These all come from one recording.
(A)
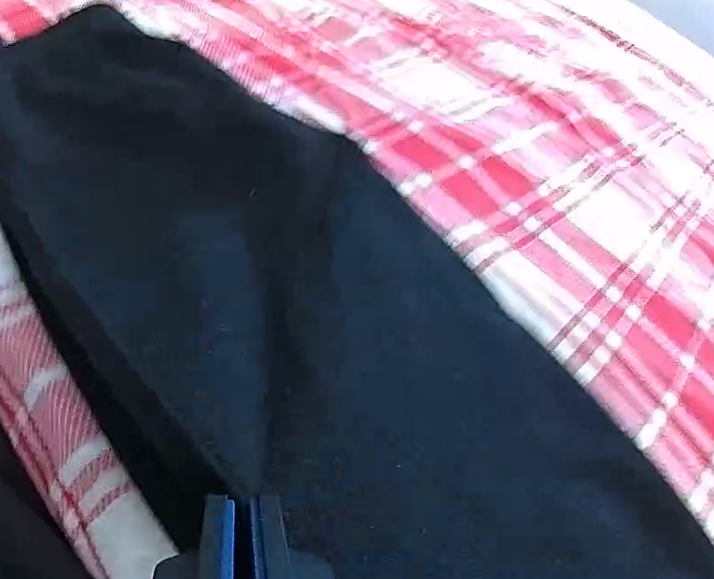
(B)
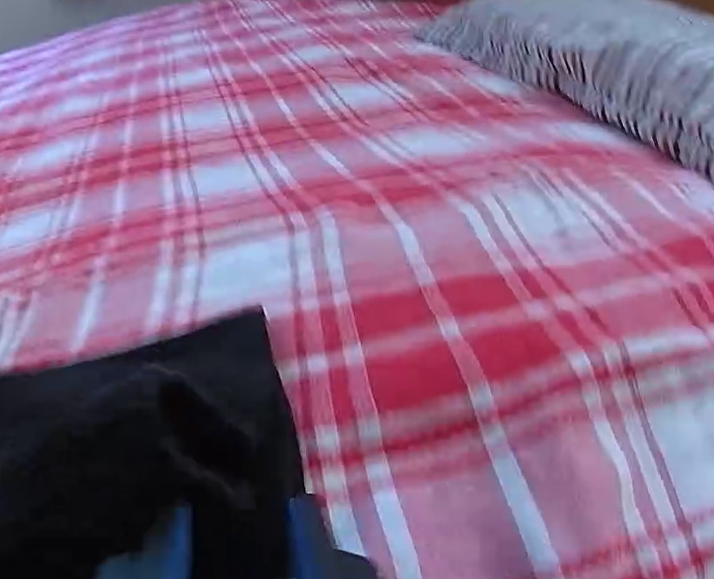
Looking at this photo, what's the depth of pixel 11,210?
Roughly 41.9 centimeters
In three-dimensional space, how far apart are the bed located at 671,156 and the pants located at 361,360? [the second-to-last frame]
Roughly 44.3 centimeters
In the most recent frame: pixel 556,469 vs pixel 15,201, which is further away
Pixel 15,201
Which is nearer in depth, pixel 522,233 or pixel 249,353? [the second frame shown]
Pixel 249,353
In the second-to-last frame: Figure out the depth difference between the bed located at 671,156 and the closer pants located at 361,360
Roughly 27.0 centimeters
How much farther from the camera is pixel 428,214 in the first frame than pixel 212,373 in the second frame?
9.5 centimeters
